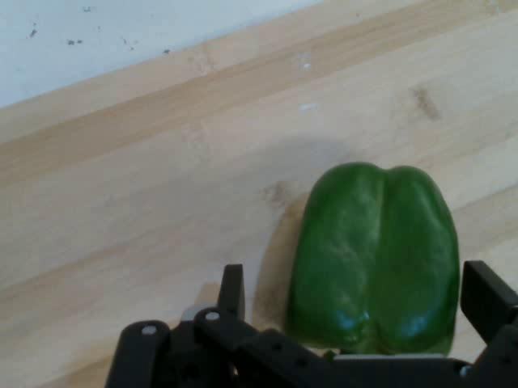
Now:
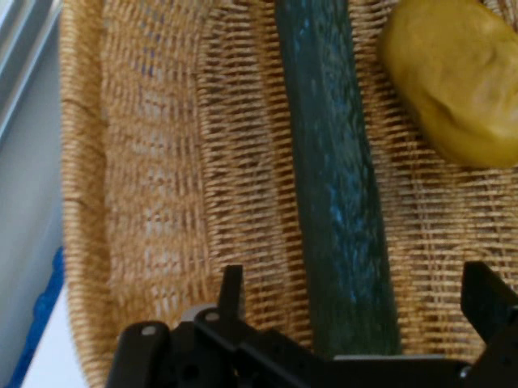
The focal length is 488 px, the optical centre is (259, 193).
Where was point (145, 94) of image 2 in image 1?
out of view
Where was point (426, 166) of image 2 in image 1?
out of view
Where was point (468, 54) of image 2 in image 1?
out of view
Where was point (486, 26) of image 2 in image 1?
out of view
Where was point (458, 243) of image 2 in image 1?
out of view
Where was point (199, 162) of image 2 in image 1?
out of view
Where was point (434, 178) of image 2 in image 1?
out of view
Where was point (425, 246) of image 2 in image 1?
out of view
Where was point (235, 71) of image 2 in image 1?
out of view
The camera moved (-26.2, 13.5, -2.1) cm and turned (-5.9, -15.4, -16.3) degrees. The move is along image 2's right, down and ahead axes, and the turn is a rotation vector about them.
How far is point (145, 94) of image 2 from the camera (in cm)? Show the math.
Same point in image 1: out of view, so can't triangulate
Depth ≈ 25.4 cm
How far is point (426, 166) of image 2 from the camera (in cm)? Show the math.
Same point in image 1: out of view, so can't triangulate
Depth ≈ 25.5 cm
